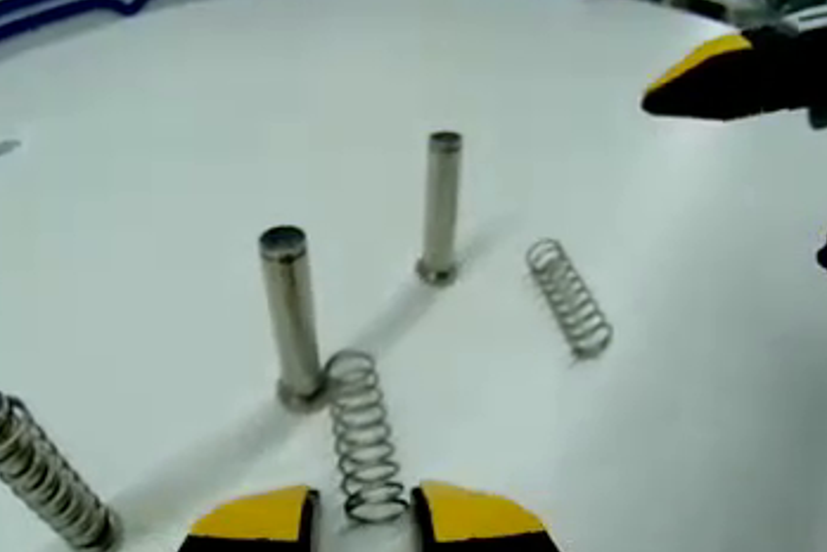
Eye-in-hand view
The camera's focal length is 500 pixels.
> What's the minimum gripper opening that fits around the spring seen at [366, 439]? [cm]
1.7 cm
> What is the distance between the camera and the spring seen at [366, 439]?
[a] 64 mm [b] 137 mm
[b] 137 mm
